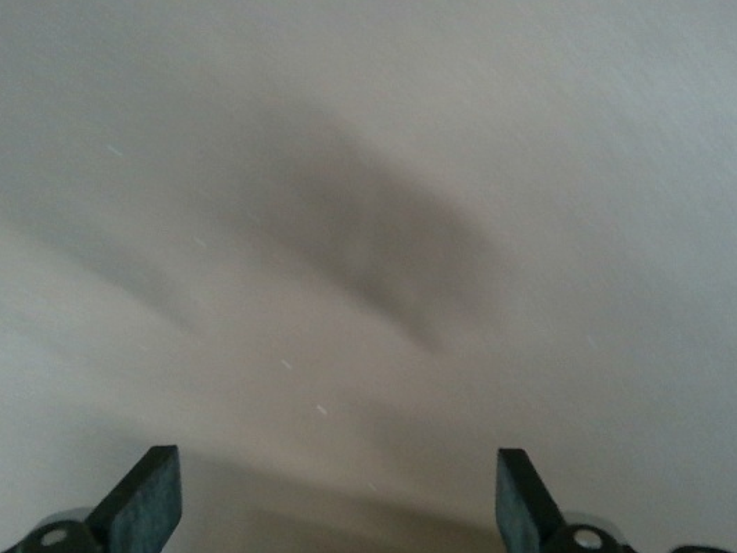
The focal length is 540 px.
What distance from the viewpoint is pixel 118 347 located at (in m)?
0.228

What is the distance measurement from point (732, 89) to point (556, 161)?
0.050 m

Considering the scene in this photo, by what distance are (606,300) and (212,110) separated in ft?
0.479

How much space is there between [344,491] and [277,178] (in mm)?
148

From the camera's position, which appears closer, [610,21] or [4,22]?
[610,21]

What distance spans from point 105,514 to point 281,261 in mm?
102

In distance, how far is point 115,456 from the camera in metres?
0.261

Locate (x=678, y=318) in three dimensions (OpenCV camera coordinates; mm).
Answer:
(105, 14, 181)

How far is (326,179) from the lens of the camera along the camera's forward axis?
0.588 feet

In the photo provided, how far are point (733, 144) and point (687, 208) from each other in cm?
2.1

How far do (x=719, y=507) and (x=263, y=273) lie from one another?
20.5cm

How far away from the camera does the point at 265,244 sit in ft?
0.637

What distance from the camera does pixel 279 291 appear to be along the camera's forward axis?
0.202 m

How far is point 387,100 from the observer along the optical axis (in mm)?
164

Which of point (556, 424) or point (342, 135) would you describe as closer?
point (342, 135)

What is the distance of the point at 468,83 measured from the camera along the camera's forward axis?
159 mm

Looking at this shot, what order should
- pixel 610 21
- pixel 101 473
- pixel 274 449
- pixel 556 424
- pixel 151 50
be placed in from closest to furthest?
1. pixel 610 21
2. pixel 151 50
3. pixel 556 424
4. pixel 274 449
5. pixel 101 473

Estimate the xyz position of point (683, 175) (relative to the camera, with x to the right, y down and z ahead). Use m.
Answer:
(0.095, -0.030, 0.160)

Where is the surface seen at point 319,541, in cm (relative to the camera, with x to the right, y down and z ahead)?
(-2.4, 13.1, 26.5)

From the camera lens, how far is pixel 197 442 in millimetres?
247

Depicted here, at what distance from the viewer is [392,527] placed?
0.826 feet

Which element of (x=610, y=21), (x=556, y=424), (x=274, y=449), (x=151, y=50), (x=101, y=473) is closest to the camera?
(x=610, y=21)

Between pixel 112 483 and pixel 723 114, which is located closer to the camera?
pixel 723 114
